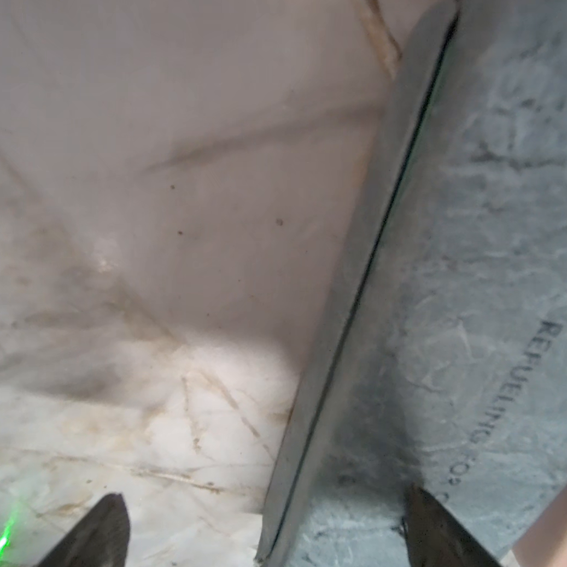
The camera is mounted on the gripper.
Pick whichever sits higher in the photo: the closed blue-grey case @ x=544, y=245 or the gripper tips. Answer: The closed blue-grey case @ x=544, y=245.
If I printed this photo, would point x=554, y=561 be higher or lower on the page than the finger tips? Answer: Lower.
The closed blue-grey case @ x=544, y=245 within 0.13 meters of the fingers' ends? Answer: Yes.
